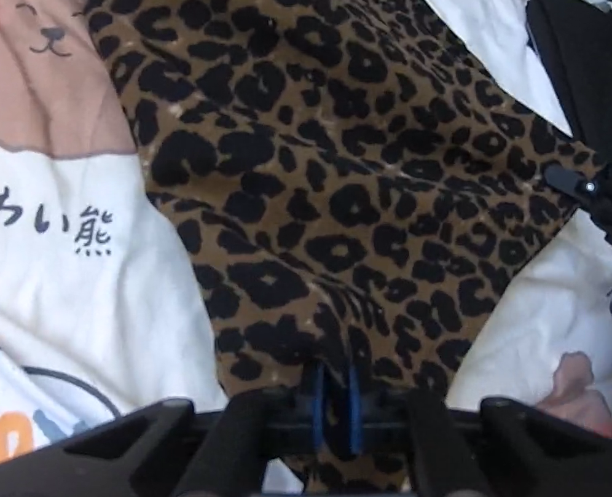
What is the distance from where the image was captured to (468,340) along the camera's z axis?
24.4 cm

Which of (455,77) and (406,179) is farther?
(455,77)

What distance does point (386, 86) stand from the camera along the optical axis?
0.833 ft

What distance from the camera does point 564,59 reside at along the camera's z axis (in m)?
0.383

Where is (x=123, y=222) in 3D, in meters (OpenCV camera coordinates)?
(-0.088, -0.012, 0.200)

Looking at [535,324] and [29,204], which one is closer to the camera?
[29,204]

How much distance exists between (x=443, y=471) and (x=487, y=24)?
0.438m

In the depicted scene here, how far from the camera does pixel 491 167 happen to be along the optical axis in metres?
0.290

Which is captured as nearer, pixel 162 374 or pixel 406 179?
pixel 162 374

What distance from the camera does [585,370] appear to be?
289mm

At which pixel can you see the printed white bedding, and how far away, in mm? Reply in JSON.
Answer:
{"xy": [31, 228], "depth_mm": 181}

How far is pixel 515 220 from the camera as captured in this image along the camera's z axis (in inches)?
10.99

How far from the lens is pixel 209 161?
7.98 inches

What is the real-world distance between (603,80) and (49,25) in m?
0.523

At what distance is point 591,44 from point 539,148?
24.9 centimetres

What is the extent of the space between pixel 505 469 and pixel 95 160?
21.2cm

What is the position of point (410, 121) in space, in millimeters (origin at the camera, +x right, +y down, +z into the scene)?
(65, -80, 264)

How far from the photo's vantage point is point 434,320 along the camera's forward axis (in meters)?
0.242
